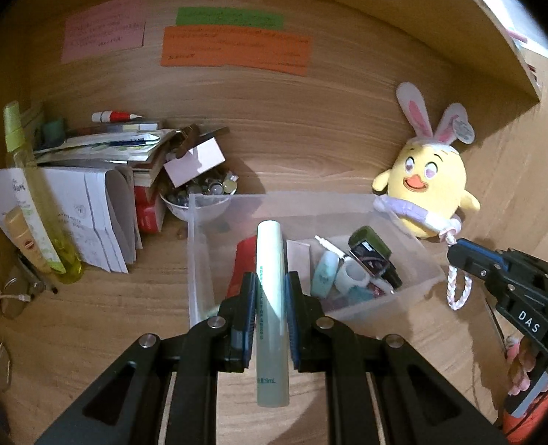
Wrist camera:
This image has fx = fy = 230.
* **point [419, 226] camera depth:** 31.9cm
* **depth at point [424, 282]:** 18.8cm
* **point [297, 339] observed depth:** 7.3cm
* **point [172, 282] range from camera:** 23.6cm
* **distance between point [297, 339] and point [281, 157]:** 32.8cm
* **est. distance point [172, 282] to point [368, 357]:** 22.9cm
